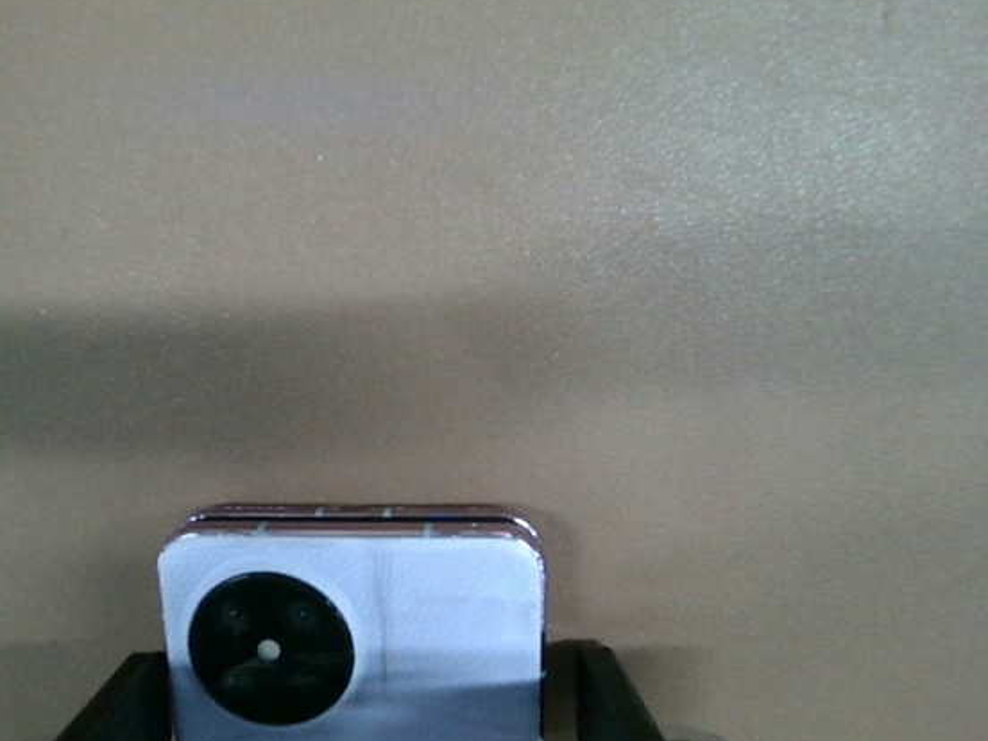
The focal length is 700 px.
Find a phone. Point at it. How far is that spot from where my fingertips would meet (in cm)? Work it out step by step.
Where the fingertips would meet: at (374, 661), depth ≈ 16.4 cm
Phone: at (357, 647), depth ≈ 12.9 cm
Ahead = object depth − fingertip depth = 12.9 − 16.4 = -3.5 cm
Right of the fingertips ≈ -0.1 cm
Down from the fingertips ≈ -1.5 cm
Straight-line distance = √(ahead² + right² + down²) = √((-3.5)² + (-0.1)² + (-1.5)²) = 3.8 cm
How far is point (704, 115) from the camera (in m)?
0.124
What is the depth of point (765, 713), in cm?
14.5
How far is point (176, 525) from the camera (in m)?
0.146
